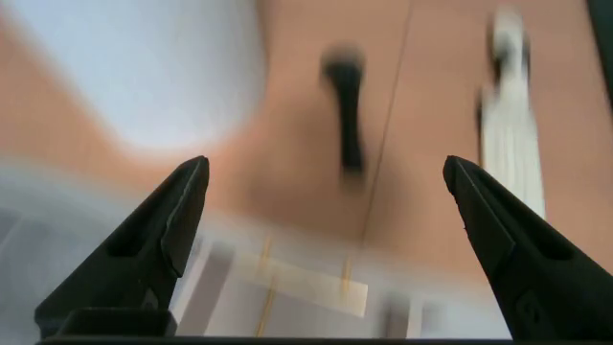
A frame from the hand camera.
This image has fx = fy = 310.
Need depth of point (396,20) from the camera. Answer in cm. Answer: approximately 38.3 cm
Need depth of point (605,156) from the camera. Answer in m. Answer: approximately 0.295 m
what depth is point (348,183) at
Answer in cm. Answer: approximately 26.5 cm
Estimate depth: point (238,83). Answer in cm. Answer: approximately 25.1 cm
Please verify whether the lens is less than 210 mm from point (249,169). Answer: no
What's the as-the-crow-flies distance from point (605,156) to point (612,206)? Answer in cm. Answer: approximately 5.5 cm
